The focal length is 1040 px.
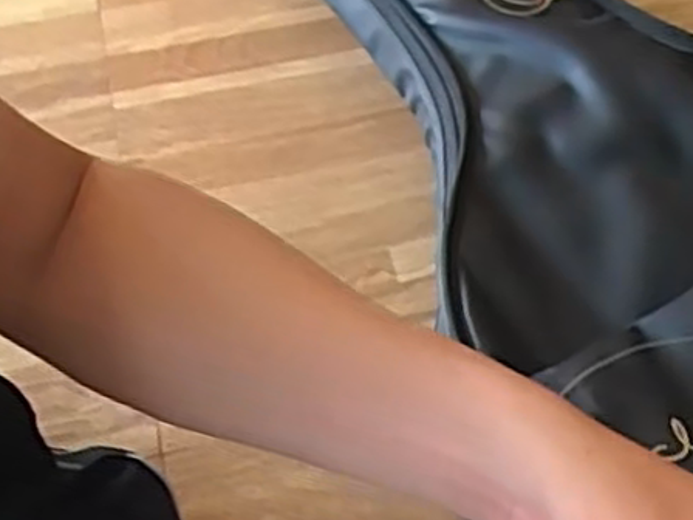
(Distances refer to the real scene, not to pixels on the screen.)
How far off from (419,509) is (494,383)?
0.970ft

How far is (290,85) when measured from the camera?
780 millimetres

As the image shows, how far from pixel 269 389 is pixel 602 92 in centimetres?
33.2

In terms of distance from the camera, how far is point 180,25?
828 millimetres

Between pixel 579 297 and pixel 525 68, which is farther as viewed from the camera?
pixel 525 68

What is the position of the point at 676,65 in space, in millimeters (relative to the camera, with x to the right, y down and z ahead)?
(203, -119, 617)

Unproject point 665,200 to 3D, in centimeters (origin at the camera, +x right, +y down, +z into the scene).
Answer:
(18.2, -3.4, 57.9)

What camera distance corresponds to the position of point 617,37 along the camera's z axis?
0.628m

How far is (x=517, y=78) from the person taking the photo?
62.6cm

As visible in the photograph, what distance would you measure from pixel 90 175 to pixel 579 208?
0.280 meters

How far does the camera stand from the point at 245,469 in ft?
2.026

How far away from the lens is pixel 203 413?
39.7 centimetres

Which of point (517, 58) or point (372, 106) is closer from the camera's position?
point (517, 58)

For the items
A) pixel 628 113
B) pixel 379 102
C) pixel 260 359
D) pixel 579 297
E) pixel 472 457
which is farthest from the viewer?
pixel 379 102

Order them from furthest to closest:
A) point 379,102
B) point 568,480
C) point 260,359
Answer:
point 379,102 → point 260,359 → point 568,480

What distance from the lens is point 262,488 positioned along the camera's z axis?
61.2 cm

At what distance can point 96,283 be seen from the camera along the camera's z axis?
1.306ft

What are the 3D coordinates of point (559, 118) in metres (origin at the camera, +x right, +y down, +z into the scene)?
(0.126, -0.084, 0.604)

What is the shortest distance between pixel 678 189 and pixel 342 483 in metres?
0.258

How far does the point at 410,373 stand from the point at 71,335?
0.142 meters

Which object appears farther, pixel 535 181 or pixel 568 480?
pixel 535 181

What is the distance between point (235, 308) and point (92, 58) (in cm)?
48.1

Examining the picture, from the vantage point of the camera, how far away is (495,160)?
59.9cm
